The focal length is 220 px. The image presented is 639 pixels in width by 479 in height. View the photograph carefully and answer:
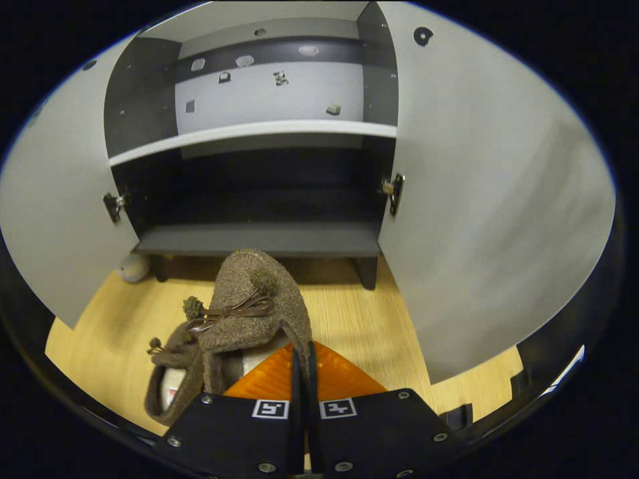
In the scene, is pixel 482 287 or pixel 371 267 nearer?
pixel 482 287

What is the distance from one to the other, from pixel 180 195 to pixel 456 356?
713 millimetres

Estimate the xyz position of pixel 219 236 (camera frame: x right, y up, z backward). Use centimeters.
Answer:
(-18.4, 0.7, -36.6)

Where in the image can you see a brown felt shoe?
[249,313]

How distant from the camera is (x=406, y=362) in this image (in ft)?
0.947

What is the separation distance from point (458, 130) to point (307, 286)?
0.404 m

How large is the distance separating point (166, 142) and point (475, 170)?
394mm

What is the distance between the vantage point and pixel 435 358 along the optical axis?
16.3 cm

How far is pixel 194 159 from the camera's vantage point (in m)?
0.506

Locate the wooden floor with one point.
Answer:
(113, 332)

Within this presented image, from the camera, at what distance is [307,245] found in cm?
35.2

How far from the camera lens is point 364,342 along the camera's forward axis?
1.076ft

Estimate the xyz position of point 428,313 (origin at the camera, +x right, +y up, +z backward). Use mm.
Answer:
(120, -88, -197)

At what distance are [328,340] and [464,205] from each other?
31.2cm

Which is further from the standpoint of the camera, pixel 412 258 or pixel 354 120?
pixel 354 120

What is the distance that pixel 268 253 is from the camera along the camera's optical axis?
33.7 cm

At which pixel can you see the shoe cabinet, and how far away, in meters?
(259, 237), 0.366 meters

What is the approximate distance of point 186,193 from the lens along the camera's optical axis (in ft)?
1.785

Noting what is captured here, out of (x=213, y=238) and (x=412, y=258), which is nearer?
(x=412, y=258)

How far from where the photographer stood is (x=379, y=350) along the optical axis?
0.313 meters
